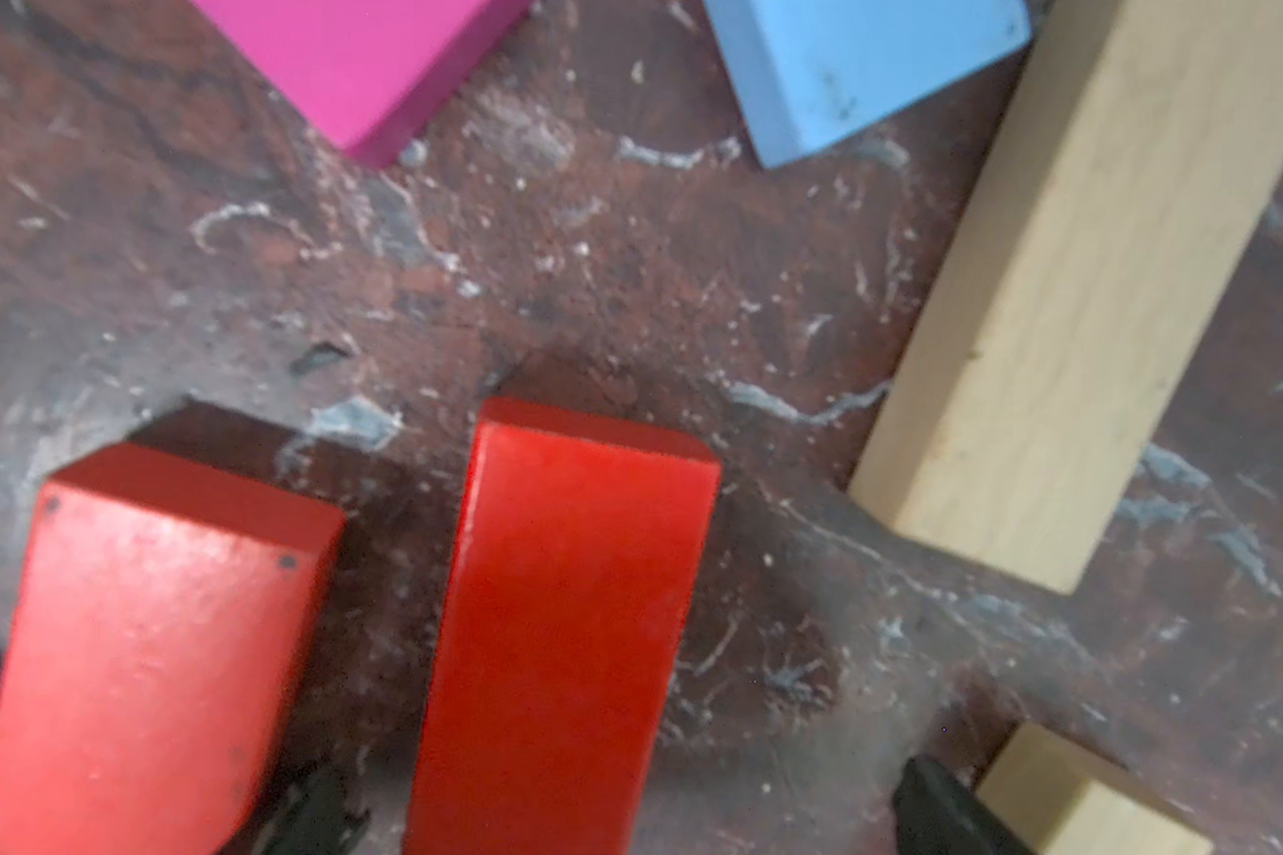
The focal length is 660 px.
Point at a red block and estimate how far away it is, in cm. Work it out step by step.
Position in the image: (566, 643)
Opposite edges: (438, 638), (669, 682)
Size in pixels = sqrt((669 - 438)^2 + (682 - 638)^2) = 235 px
Real size ≈ 2.9 cm
Depth = focal length * real size / size in pixels = 660 * 2.9 / 235 = 8.1 cm
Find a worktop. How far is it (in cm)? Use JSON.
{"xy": [608, 269], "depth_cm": 8.7}
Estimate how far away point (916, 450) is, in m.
0.085
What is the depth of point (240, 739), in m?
0.077
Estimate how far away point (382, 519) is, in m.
0.090
